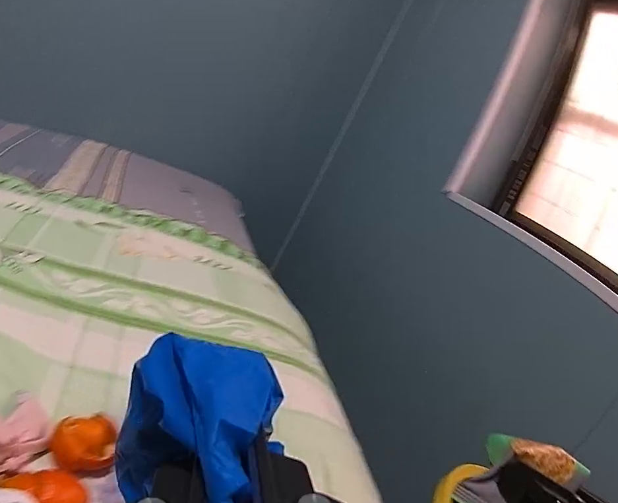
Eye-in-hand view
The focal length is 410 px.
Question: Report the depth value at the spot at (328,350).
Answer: ~1.254 m

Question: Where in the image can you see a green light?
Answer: No green light in view, so I can't say.

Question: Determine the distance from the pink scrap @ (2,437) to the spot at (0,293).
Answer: ~0.242 m

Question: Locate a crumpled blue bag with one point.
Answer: (203,408)

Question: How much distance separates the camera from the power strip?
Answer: I don't see any power strip in this image.

